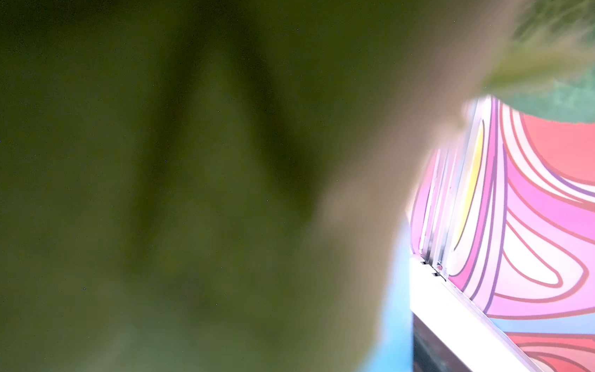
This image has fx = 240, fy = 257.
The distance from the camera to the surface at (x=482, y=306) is 38.8 cm.
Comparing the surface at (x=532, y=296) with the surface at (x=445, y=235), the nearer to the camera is the surface at (x=532, y=296).
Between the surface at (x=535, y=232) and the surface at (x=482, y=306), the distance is 14.6 cm.
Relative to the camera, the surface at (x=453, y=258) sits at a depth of 43.8 cm.
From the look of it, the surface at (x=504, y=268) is 35.0 cm from the camera.
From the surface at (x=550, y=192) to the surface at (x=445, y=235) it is 16.7 cm.
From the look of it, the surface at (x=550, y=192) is 28.9 cm from the camera.
